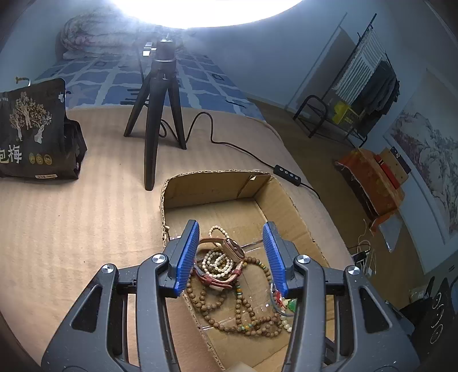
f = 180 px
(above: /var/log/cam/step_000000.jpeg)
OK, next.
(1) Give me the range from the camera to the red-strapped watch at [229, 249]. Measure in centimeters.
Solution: 18.7 cm
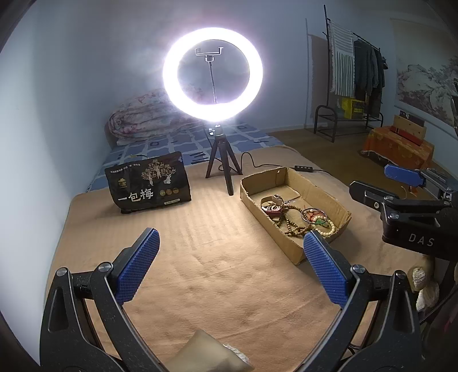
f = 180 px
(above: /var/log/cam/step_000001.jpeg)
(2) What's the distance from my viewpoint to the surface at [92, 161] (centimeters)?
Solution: 72.9 cm
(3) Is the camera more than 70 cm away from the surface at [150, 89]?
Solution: yes
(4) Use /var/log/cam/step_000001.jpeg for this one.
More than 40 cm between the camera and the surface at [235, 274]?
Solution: no
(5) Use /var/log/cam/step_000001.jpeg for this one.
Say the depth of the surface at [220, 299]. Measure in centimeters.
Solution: 25.8 cm
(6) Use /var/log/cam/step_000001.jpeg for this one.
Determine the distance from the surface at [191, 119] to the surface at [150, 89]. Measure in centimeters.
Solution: 57.1 cm
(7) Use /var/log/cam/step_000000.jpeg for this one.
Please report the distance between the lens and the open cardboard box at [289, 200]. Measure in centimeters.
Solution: 24.1 cm
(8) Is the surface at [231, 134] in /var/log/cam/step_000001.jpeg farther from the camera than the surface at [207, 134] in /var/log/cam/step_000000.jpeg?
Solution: yes
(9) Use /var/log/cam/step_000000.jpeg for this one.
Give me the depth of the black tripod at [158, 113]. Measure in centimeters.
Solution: 19.9 cm
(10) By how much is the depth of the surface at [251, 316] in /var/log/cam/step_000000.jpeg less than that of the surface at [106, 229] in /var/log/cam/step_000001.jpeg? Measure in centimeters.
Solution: 23.9 cm
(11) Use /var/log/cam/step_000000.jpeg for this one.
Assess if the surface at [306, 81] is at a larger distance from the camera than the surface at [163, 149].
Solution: yes
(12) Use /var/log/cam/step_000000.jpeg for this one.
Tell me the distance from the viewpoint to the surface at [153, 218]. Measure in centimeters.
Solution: 21.1 cm
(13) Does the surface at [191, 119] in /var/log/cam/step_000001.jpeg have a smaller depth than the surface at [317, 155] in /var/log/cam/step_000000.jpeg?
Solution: yes
